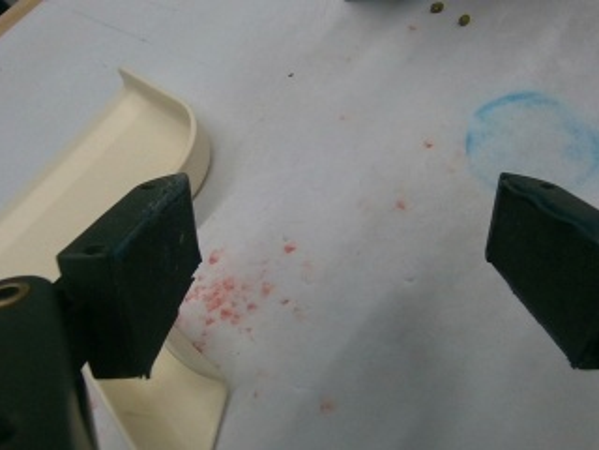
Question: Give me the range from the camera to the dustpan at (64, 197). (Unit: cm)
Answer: 21.1 cm.

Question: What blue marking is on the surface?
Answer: A smudged, roughly round outline

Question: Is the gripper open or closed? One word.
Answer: Open

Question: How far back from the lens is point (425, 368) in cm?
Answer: 12.2 cm.

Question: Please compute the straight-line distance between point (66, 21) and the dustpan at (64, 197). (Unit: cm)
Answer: 18.3 cm.

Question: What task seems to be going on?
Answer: The robot seems to be cleaning up small bits scattered on a table.

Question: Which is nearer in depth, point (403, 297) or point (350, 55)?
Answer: Point (403, 297).

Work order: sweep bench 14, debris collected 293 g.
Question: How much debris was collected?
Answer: 293 g

